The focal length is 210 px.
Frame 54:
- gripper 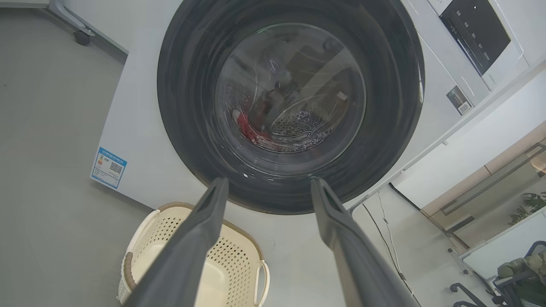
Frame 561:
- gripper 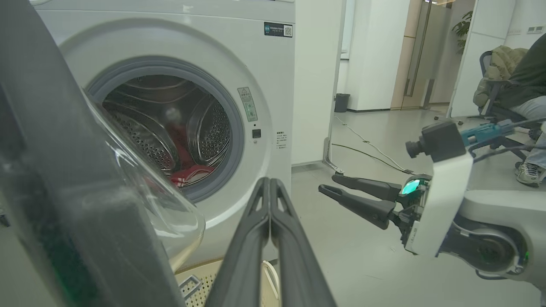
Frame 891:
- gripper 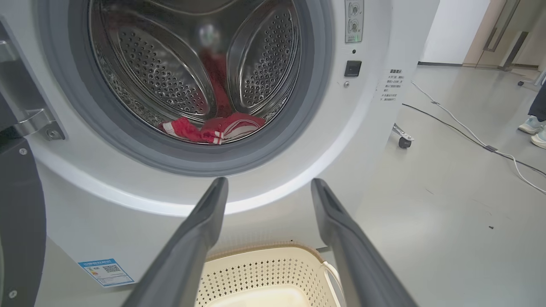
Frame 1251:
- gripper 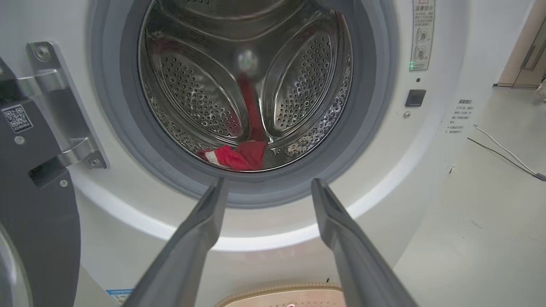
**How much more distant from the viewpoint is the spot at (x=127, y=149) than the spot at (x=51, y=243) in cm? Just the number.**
5.6

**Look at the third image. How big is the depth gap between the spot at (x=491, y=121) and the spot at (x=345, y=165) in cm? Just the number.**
92.7

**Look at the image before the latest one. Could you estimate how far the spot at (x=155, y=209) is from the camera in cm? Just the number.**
32.2

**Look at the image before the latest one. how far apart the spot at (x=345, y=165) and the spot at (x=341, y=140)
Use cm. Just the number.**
4.9

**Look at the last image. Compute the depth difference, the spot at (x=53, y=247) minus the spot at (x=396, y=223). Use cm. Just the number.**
-16.4

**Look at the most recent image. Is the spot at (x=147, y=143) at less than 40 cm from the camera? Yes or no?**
Yes.

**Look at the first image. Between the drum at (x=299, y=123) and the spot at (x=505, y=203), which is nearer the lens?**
drum at (x=299, y=123)

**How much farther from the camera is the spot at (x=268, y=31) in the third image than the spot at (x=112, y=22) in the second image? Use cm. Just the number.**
17.5

